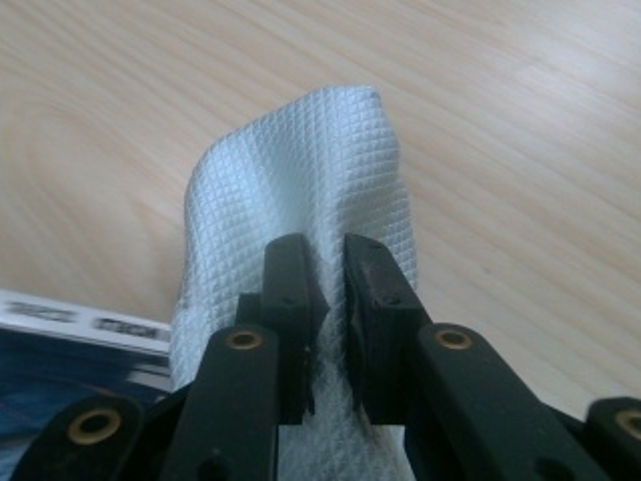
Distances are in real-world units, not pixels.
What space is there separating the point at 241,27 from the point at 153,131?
7.1cm

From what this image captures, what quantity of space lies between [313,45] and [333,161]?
0.130m

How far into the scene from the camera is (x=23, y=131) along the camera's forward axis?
0.182 metres

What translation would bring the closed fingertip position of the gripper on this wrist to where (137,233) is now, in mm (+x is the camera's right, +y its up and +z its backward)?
(-68, 9, -47)

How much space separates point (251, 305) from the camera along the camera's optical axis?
0.081 metres

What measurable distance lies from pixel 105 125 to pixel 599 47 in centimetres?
21.7

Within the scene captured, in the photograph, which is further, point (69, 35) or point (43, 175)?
point (69, 35)

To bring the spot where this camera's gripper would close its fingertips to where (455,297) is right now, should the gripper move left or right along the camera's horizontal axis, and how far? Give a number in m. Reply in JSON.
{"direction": "right", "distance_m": 0.046}

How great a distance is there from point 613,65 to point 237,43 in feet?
0.537

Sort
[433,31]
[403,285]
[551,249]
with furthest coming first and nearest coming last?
[433,31] → [551,249] → [403,285]

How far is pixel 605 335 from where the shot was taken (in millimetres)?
143

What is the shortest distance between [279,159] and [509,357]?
9.5 cm

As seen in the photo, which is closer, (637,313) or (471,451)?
(471,451)

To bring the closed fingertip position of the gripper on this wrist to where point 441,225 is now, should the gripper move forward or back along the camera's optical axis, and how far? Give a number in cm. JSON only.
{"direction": "forward", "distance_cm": 4.8}

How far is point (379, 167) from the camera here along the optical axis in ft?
0.323

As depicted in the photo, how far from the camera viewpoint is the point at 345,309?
0.089 metres

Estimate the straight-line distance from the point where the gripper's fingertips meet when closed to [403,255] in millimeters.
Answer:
27

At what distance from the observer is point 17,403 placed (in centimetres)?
12.3

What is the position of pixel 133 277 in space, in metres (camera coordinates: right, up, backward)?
(-0.068, -0.013, -0.152)

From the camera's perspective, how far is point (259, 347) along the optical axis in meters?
0.065

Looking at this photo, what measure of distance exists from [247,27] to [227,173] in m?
0.130

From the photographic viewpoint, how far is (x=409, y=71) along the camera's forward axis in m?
0.193

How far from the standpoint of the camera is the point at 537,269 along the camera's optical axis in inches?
6.03

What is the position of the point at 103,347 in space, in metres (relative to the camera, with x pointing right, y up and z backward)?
(-0.064, -0.032, -0.122)

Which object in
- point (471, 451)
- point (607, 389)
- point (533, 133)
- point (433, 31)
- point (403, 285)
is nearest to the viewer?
point (471, 451)

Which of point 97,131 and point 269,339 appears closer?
point 269,339

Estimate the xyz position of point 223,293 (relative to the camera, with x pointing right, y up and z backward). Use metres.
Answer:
(-0.023, -0.012, -0.099)
